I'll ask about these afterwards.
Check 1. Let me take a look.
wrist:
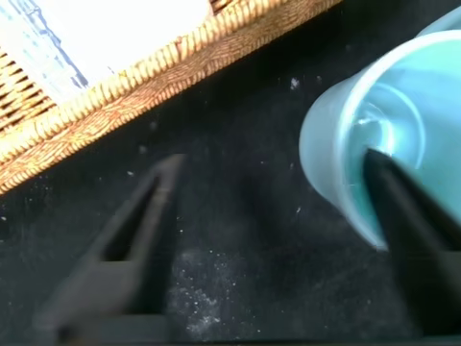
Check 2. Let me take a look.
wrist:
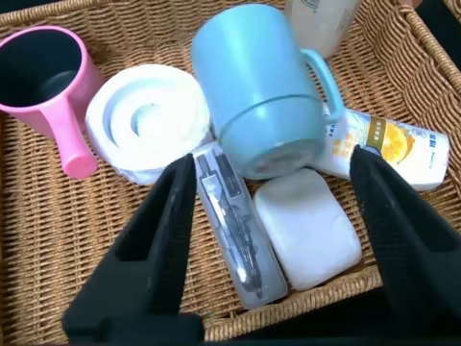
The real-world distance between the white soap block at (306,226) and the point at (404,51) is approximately 188 mm.
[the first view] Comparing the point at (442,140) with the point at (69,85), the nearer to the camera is the point at (442,140).
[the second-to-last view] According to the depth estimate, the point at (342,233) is 201 mm from the camera.
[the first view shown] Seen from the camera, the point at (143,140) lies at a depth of 194 mm.
